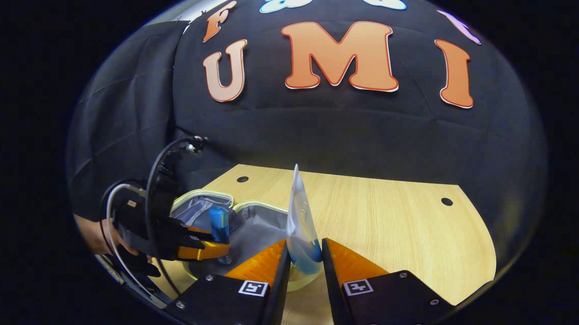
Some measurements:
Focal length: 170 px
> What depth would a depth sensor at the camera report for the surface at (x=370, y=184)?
Approx. 55.5 centimetres.
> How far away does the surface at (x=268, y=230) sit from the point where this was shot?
Approx. 39.7 centimetres.
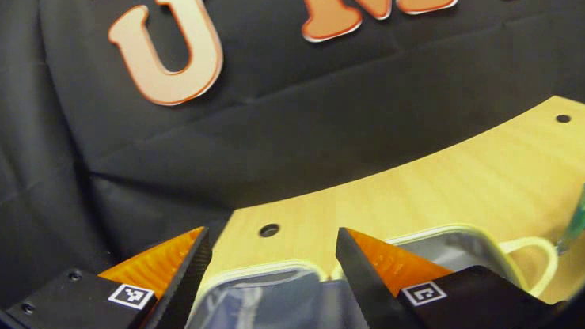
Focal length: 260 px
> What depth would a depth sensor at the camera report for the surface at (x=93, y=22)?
Approx. 44.2 centimetres.
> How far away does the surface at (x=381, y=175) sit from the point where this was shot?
Approx. 64.6 centimetres.
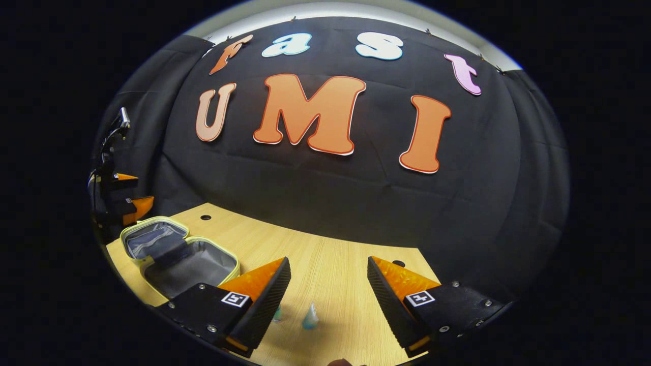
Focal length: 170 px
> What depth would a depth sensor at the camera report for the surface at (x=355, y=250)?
Approx. 57.4 centimetres.
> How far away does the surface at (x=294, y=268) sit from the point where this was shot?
Approx. 43.6 centimetres.
